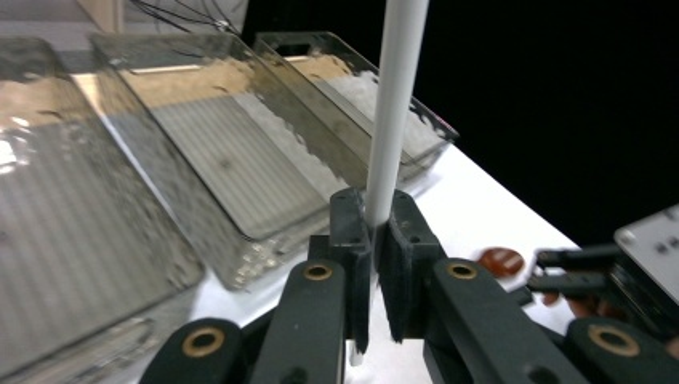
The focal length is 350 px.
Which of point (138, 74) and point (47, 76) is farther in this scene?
point (138, 74)

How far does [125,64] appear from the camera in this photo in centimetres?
35.2

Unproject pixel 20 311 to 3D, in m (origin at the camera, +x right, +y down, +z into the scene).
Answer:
(-0.199, 0.075, 0.216)

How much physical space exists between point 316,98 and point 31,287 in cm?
30.7

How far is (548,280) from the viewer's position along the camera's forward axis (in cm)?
26.3

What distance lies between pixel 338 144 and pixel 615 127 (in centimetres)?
96.2

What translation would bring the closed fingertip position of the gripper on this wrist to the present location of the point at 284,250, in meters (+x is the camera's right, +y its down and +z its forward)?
(-0.054, 0.042, 0.172)

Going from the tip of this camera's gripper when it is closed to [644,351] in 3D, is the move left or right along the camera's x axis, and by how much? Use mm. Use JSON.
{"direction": "right", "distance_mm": 34}

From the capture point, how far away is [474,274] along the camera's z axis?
6.7 centimetres

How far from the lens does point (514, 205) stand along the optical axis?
1.801 ft

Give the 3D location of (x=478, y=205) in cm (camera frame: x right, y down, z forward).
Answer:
(20.7, 2.1, 51.1)

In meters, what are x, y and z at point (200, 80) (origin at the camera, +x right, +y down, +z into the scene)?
(-0.169, -0.137, 0.426)

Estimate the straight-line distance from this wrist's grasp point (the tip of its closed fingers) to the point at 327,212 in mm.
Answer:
170

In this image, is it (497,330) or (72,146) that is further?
(72,146)

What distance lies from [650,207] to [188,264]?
1.21 m

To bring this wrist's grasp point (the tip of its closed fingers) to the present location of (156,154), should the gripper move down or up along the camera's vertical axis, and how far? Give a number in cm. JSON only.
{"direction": "up", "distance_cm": 3.8}

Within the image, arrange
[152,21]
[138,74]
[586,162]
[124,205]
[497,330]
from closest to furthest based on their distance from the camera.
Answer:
1. [497,330]
2. [124,205]
3. [138,74]
4. [586,162]
5. [152,21]

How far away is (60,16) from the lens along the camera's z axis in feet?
4.86

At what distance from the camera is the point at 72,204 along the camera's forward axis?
275 mm

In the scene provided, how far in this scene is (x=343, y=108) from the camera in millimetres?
545

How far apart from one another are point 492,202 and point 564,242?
12.8cm

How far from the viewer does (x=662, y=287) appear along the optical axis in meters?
0.18

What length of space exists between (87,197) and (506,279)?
0.45 meters

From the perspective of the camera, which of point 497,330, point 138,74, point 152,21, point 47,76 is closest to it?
point 497,330

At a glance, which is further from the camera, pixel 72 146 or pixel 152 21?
pixel 152 21

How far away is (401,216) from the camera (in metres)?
0.09

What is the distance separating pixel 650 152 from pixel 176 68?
44.87 inches
